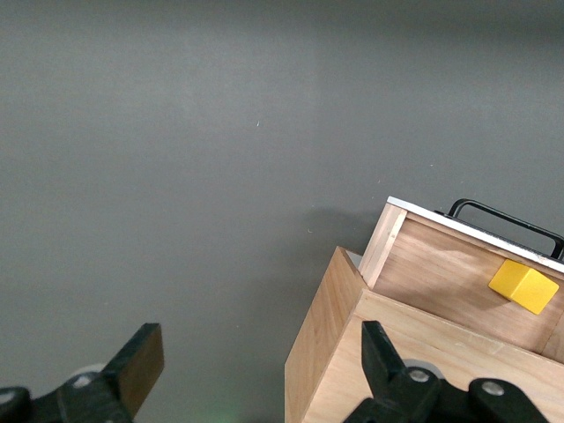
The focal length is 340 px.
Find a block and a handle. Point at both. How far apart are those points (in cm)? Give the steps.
Block: pixel (522, 284), depth ~ 43.1 cm
Handle: pixel (496, 213), depth ~ 44.8 cm
Gap in the image plane ~ 9.3 cm
Depth gap = 44.8 - 43.1 = 1.7 cm
Straight-line distance = sqrt(gap in the image plane**2 + depth gap**2) = sqrt(9.3**2 + 1.7**2) = 9.5 cm
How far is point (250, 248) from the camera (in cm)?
61.3
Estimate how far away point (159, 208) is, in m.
0.60
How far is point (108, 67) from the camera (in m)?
0.56
